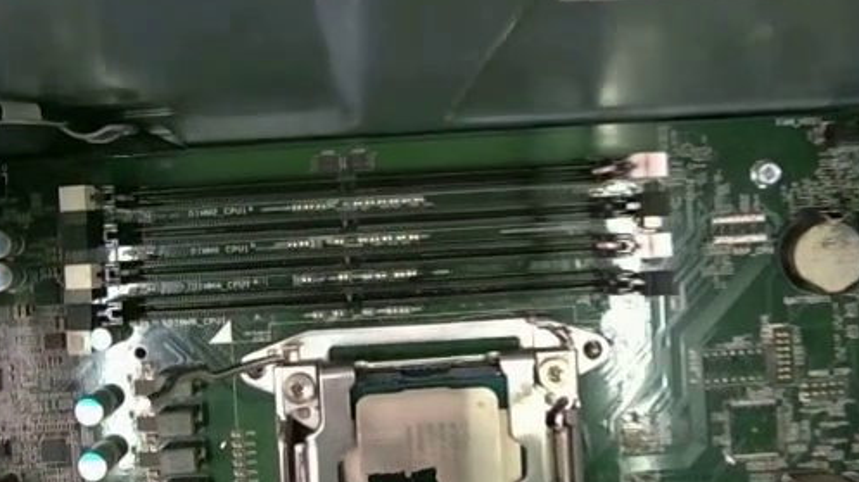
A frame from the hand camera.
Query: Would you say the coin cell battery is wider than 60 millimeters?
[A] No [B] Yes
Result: [A]
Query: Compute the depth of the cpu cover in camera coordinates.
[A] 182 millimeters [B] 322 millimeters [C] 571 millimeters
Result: [A]
